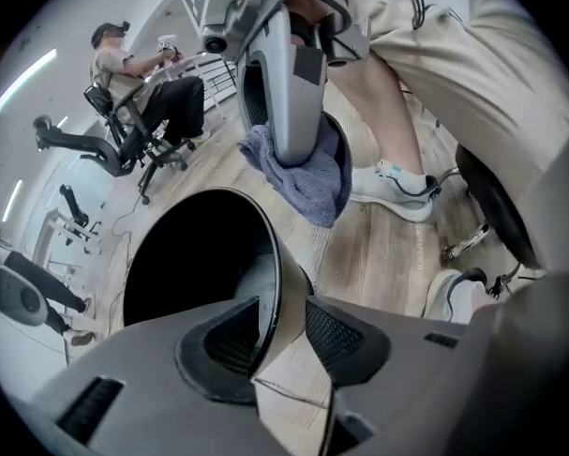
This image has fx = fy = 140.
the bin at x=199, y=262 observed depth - 184 mm
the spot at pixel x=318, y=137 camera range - 97 mm
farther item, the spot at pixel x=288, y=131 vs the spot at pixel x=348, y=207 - The spot at pixel x=348, y=207
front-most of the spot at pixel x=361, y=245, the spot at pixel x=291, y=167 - The spot at pixel x=291, y=167
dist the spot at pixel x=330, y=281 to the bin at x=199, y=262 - 264 mm
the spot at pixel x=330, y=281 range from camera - 299 mm
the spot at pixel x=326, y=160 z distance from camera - 93 mm
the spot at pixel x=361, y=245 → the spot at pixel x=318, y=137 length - 296 mm
